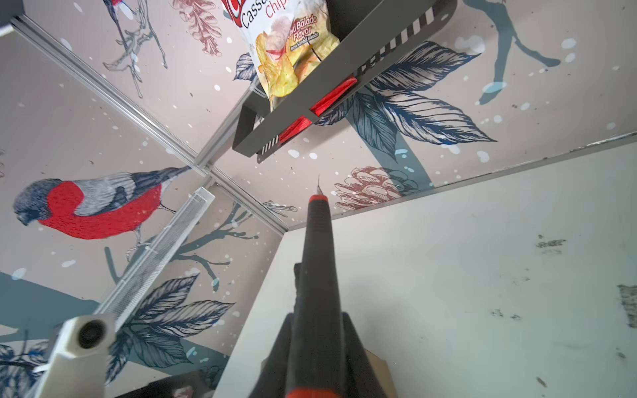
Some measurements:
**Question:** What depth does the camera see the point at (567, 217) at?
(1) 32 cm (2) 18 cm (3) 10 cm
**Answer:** 1

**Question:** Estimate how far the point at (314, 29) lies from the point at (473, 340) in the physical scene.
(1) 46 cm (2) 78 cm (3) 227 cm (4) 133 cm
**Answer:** 1

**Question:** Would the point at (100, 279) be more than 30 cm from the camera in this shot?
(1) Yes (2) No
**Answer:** 1

